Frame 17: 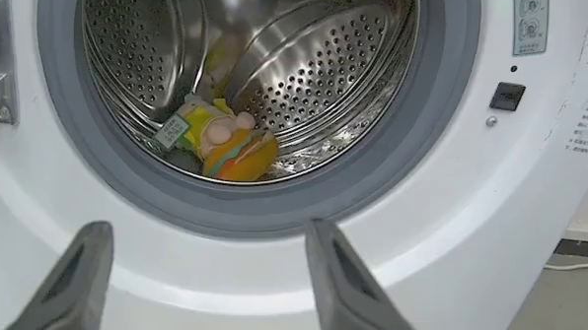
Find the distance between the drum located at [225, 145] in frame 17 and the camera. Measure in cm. 69.4 cm
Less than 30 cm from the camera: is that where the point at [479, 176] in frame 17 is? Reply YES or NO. NO
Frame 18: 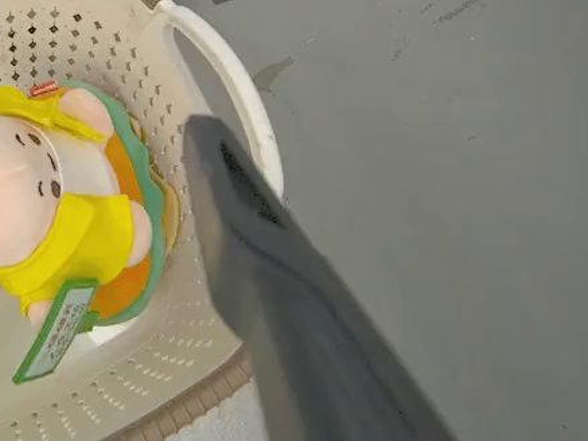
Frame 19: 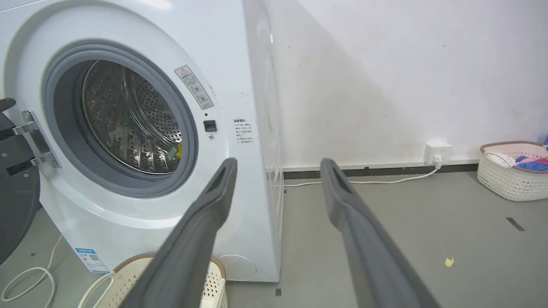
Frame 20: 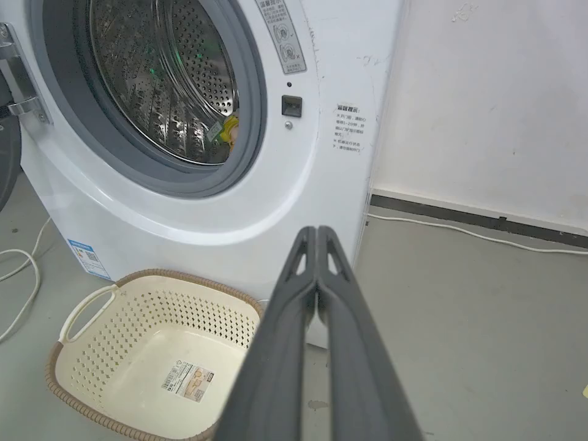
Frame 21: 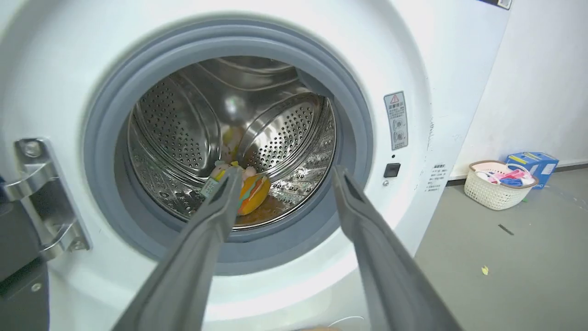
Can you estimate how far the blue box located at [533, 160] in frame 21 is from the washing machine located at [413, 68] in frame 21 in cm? 150.4 cm
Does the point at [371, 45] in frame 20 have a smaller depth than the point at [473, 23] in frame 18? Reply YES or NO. YES
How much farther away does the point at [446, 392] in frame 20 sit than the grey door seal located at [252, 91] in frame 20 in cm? 21.5 cm
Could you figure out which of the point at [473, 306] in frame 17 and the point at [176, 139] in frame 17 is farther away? The point at [176, 139] in frame 17
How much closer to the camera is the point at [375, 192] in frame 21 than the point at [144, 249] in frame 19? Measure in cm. 21.6 cm
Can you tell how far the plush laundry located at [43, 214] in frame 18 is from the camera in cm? 28.9 cm
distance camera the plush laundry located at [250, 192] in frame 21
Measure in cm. 57.3 cm
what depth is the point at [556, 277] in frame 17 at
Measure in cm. 110.8 cm
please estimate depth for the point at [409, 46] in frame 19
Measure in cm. 76.5 cm
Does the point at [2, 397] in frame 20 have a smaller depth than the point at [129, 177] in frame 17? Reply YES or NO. NO
